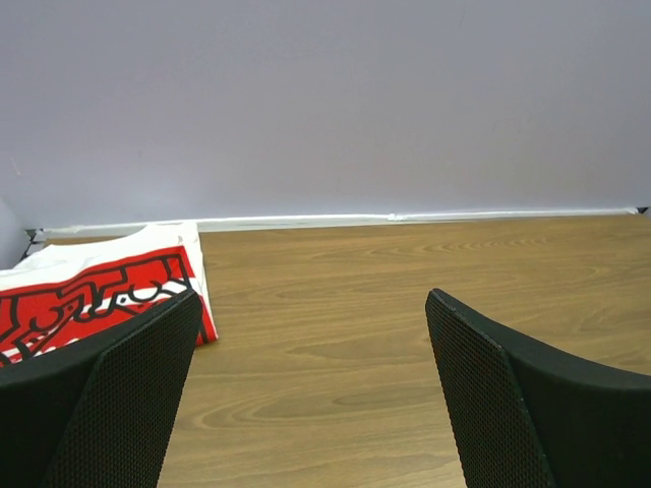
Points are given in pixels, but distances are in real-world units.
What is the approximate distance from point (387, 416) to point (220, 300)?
10.80 inches

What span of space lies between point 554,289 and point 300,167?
0.453 m

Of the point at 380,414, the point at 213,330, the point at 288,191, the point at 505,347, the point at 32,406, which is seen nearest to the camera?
the point at 32,406

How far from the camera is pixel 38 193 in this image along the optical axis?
60.6cm

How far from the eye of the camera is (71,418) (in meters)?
0.076

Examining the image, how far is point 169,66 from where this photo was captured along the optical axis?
1.641 feet

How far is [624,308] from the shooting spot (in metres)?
0.619

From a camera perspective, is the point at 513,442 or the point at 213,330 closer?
the point at 513,442

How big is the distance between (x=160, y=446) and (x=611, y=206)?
3.107ft

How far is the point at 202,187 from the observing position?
641 mm

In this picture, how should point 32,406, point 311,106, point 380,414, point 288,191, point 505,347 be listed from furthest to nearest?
point 288,191, point 311,106, point 380,414, point 505,347, point 32,406

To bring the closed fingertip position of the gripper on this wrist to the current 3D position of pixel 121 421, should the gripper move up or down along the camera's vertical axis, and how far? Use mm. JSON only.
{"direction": "down", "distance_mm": 22}

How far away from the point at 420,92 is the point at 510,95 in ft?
0.466

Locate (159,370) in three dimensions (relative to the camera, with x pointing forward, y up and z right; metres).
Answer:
(0.114, -0.035, -0.049)

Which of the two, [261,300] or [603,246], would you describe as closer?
[261,300]

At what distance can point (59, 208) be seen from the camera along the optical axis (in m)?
0.631

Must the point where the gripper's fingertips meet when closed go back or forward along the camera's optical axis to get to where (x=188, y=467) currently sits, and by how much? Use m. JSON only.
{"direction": "forward", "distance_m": 0.268}

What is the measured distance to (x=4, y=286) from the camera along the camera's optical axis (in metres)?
0.517

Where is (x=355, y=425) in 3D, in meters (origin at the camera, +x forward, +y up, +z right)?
(0.463, -0.206, 0.032)

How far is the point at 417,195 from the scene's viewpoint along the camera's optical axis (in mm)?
716

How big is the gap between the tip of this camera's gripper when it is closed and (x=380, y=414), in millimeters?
377

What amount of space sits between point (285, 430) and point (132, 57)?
485 millimetres

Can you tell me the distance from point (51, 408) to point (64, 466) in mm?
13

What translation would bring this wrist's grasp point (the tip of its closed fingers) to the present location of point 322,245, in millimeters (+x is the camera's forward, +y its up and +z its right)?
(511, 24, -2)

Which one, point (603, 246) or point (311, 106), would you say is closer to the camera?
point (311, 106)

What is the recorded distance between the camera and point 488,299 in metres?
0.611

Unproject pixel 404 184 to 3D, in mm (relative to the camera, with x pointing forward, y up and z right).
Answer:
(692, 112, 132)
